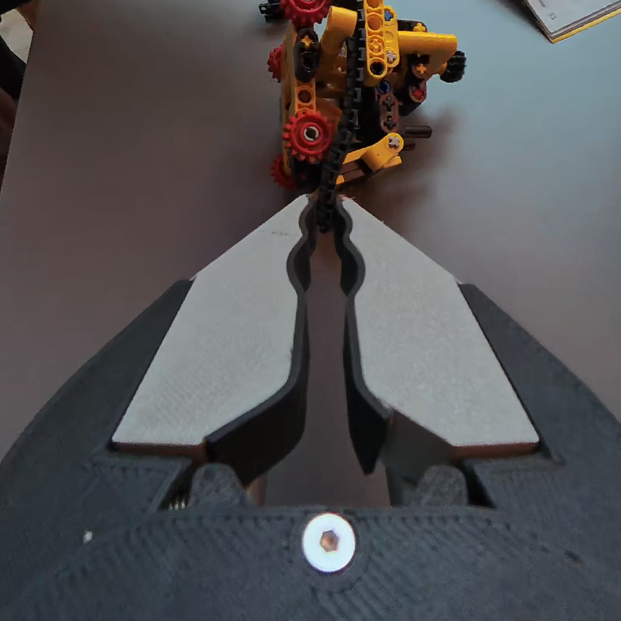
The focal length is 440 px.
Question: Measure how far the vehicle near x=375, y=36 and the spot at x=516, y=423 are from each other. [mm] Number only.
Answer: 131

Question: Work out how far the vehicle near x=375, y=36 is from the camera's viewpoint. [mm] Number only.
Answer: 137

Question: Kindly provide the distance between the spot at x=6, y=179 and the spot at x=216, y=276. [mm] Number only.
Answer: 223

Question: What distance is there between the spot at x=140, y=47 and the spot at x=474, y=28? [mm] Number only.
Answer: 196

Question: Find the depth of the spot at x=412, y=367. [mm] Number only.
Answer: 78

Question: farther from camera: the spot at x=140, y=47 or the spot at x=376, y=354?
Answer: spot at x=140, y=47

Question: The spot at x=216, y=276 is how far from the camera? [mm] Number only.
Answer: 98

